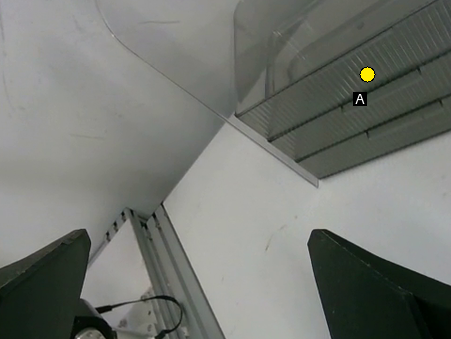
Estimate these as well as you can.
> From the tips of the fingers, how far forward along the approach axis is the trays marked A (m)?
0.182 m.
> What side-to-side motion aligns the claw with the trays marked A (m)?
0.139 m to the right.
